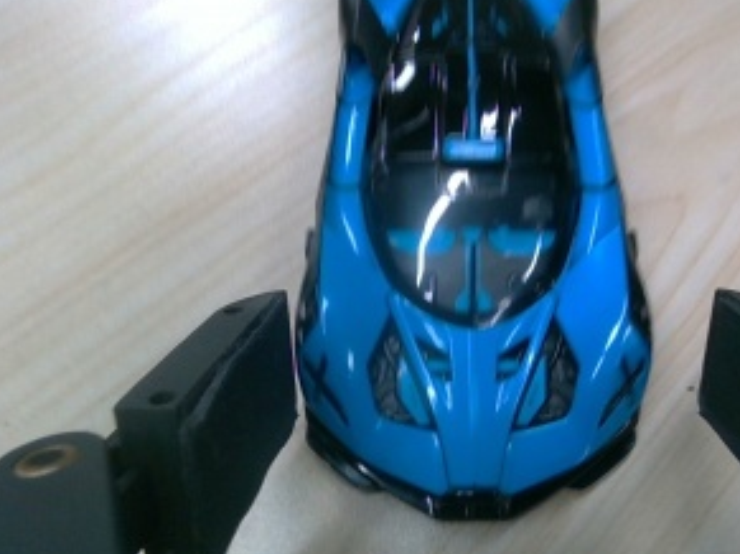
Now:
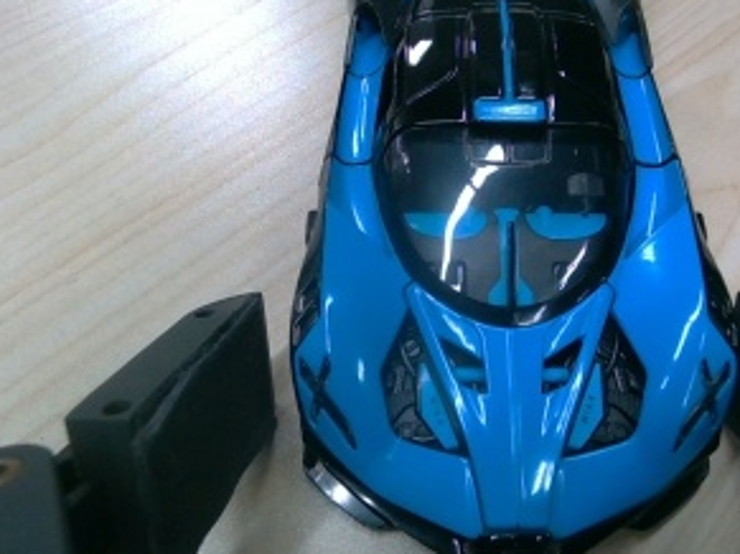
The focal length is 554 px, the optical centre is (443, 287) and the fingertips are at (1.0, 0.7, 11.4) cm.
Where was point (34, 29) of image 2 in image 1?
[56, 47]
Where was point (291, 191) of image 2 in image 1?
[291, 203]
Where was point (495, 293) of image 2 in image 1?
[460, 300]
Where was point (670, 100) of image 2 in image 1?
[626, 118]
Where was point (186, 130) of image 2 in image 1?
[197, 144]
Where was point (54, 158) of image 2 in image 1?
[82, 172]
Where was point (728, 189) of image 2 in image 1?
[672, 200]
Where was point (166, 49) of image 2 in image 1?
[176, 68]
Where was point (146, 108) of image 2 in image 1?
[160, 123]
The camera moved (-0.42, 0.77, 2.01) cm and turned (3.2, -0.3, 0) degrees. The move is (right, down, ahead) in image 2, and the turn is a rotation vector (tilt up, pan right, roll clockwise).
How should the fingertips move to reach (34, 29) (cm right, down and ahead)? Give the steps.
In image 1: (56, 47)
Lens distortion: small
With the camera's turn undone = (56, 47) rotated by (-3.2, 0.3, 0) degrees = (69, 84)
Parallax in y = 84 - 29 = 55 px
Pixels from centre = 84 - 287 = -203 px
Depth = (focal length * move down - pixels from centre * move ahead) / parallax = (554 * 0.77 - (-203) * 2.01) / 55 = (426.58 - (-408.03)) / 55 = 834.61 / 55 = 15.2 cm
Right of the camera: about -11.4 cm
Down from the camera: about -7.2 cm
From the fingertips = (right, down, depth) - fingertips = (-11.4, -7.2, 15.2) - (1.0, 0.7, 11.4) = (-12.4, -7.9, 3.8) cm
Between the fingers? no
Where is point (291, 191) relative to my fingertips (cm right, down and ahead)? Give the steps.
In image 1: (291, 203)
Lens distortion: small
With the camera's turn undone = (291, 203) rotated by (-3.2, 0.3, 0) degrees = (295, 235)
Parallax in y = 235 - 191 = 44 px
Pixels from centre = 235 - 287 = -52 px
Depth = (focal length * move down - pixels from centre * move ahead) / parallax = (554 * 0.77 - (-52) * 2.01) / 44 = (426.58 - (-104.52)) / 44 = 531.1 / 44 = 12.1 cm
Right of the camera = (x - centre x) * depth / focal length = (291 - 443) * 12.1 / 554 = -3.3 cm
Down from the camera = (y - centre y) * depth / focal length = (191 - 287) * 12.1 / 554 = -2.1 cm
From the fingertips = (right, down, depth) - fingertips = (-3.3, -2.1, 12.1) - (1.0, 0.7, 11.4) = (-4.3, -2.8, 0.7) cm
Between the fingers? no
